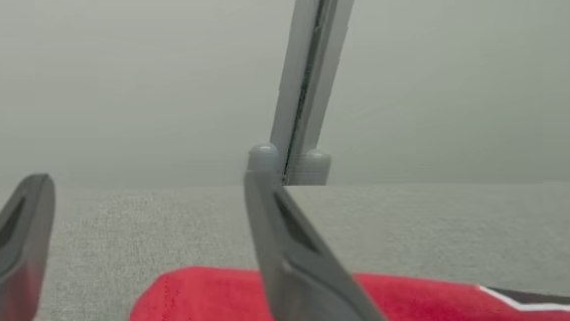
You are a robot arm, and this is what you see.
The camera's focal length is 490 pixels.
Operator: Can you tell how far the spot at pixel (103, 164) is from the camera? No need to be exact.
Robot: Roughly 25 inches
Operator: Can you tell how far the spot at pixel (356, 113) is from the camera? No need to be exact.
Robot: Roughly 27 inches
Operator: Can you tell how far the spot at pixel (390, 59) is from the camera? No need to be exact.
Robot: Roughly 26 inches
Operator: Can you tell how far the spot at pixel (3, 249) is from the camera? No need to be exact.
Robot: Roughly 3 inches
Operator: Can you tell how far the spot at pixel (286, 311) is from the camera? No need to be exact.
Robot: Roughly 3 inches
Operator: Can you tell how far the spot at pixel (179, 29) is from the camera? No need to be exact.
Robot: Roughly 22 inches
